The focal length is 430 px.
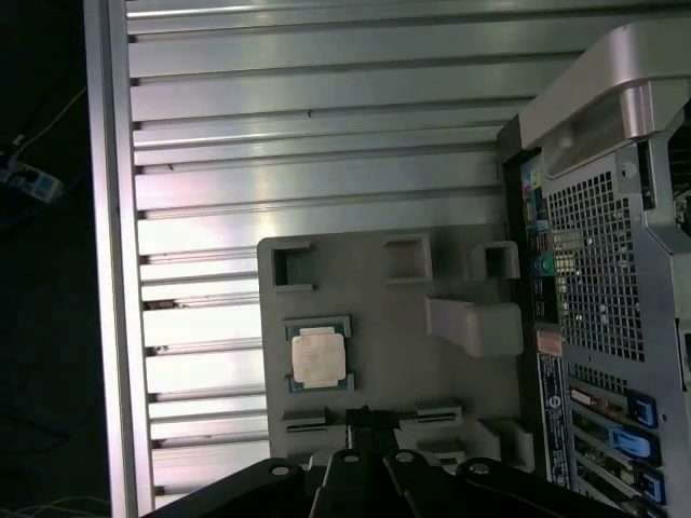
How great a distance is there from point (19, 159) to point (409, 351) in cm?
128.1

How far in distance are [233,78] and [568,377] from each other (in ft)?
1.218

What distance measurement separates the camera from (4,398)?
113.2cm

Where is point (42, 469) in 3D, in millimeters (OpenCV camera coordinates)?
(-816, 554, 1138)

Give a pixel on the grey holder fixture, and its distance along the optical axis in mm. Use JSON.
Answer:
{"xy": [378, 325], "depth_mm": 365}

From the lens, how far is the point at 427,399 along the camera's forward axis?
14.35 inches

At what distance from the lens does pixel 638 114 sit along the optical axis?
21.9 cm

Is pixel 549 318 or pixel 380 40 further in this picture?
pixel 380 40

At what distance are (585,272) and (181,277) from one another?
1.033ft

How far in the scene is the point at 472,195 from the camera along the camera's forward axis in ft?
1.241

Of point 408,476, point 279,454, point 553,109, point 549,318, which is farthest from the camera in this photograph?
point 279,454

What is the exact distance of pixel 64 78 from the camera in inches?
46.13

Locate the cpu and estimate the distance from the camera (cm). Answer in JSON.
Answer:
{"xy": [321, 357], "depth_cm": 34.9}

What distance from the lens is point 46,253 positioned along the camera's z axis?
114.5 cm

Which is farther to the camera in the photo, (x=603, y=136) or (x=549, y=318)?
(x=549, y=318)

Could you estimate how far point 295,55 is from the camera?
1.243ft

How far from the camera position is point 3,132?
3.800 feet

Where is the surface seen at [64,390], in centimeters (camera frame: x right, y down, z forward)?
(-75.7, 33.9, 113.6)

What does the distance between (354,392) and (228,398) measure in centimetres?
10.9
